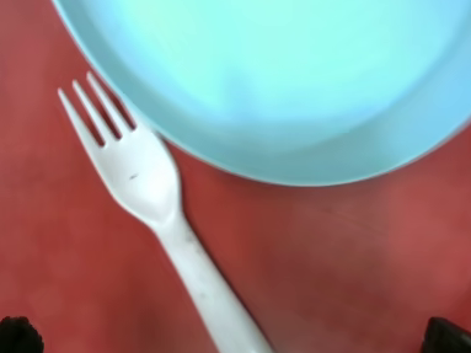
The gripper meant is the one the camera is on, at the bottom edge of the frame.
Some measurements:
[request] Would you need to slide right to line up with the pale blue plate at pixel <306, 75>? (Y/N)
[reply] Y
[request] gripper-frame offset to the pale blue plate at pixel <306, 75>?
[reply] right by 2.9 cm, then up by 4.8 cm, then forward by 8.4 cm
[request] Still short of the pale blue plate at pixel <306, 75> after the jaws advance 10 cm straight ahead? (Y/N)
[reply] N
